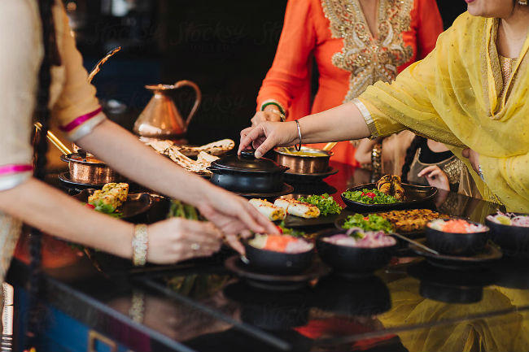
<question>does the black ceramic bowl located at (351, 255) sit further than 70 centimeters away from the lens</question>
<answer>yep</answer>
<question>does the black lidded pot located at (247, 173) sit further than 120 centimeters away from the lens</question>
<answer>yep</answer>
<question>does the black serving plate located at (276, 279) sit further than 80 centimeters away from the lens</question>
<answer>yep</answer>
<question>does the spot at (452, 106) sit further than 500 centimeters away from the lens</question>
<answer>nope</answer>
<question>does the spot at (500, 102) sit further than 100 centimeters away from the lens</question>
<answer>yep</answer>
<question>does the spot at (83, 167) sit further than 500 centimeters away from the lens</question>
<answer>nope</answer>
